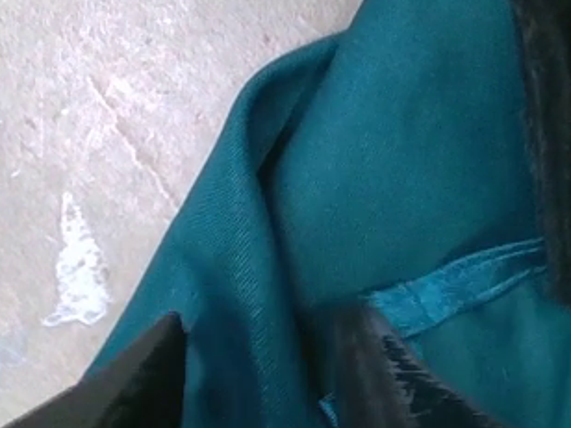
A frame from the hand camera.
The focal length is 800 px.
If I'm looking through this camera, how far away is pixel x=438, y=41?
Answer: Seen from the camera, pixel x=438, y=41 lies at a depth of 13.9 cm.
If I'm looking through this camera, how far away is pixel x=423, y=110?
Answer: Seen from the camera, pixel x=423, y=110 lies at a depth of 14.1 cm.
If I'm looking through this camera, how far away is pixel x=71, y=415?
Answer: Seen from the camera, pixel x=71, y=415 lies at a depth of 9.6 cm.
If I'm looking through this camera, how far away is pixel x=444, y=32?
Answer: Seen from the camera, pixel x=444, y=32 lies at a depth of 13.8 cm.
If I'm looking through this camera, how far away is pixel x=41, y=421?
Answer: Seen from the camera, pixel x=41, y=421 lies at a depth of 9.6 cm.
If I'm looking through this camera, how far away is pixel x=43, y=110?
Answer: Seen from the camera, pixel x=43, y=110 lies at a depth of 17.4 cm.
